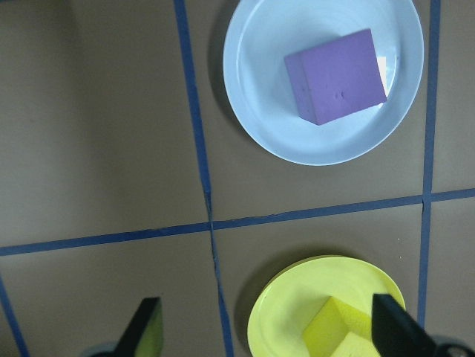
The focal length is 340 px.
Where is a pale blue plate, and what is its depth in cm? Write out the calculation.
Location: (260, 89)
Endpoints: (225, 82), (419, 82)
Size in pixels = 419 - 225 = 194 px
Actual size ~ 19.1 cm
Distance = focal length * actual size / size in pixels = 340 * 19.1 / 194 = 33.5 cm
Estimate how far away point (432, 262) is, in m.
0.41
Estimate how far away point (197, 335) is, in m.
0.42
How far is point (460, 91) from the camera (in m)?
0.35
